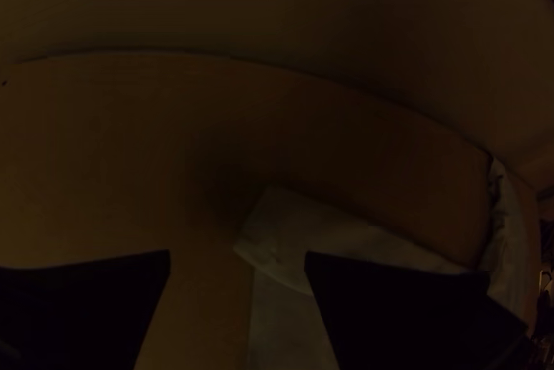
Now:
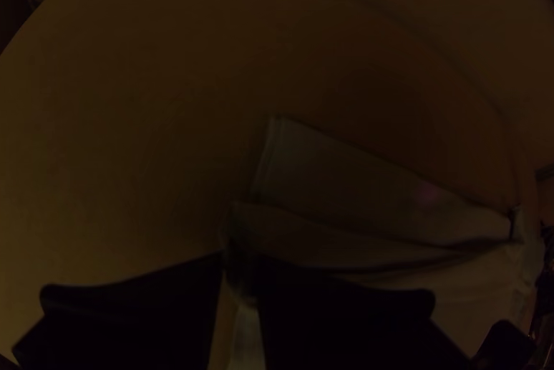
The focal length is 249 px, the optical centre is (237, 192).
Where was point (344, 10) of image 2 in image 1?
[335, 115]
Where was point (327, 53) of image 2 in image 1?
[304, 240]
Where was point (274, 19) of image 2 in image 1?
[231, 192]
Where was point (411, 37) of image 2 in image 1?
[419, 117]
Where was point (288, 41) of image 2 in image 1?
[249, 241]
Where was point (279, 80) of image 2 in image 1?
[236, 318]
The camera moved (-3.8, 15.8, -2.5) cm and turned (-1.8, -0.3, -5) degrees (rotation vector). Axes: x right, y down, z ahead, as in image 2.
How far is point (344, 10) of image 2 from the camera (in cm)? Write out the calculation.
Same point in image 1: (335, 115)
Lens distortion: too large to triangulate
Estimated depth ≈ 22.1 cm
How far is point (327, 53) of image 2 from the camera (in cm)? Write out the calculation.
Same point in image 1: (304, 240)
Lens distortion: too large to triangulate
Estimated depth ≈ 18.8 cm
